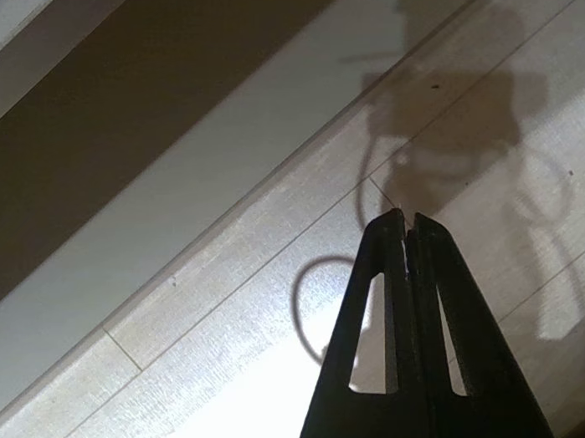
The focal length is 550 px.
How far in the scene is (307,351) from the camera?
55.0 centimetres

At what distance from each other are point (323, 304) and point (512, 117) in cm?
26.2

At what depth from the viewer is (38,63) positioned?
0.133 meters

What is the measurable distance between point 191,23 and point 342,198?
204 millimetres

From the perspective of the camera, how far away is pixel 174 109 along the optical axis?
47.9 cm

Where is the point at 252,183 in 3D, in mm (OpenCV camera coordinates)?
(-32, -30, 473)

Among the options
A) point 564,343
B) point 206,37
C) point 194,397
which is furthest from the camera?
point 194,397

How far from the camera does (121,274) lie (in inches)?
19.41

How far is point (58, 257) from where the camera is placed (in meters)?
0.500

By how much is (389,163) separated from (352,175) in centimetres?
3.8

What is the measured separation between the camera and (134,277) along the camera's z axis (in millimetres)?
492

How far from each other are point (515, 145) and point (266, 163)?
0.244 metres

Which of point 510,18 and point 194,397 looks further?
point 194,397

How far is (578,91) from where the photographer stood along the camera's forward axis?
19.80 inches

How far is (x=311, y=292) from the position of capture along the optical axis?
0.547 meters

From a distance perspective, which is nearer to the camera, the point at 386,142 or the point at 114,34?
the point at 114,34

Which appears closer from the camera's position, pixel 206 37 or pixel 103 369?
pixel 206 37

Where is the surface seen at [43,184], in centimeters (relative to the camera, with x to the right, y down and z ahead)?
(-21.2, -2.9, 49.8)

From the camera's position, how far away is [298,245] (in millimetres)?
546

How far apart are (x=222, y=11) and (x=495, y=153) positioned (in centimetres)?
28.0

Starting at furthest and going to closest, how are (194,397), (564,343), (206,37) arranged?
(194,397), (564,343), (206,37)

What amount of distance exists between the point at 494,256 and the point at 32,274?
1.405 ft

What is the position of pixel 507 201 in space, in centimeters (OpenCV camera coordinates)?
(21.2, -1.7, 51.6)
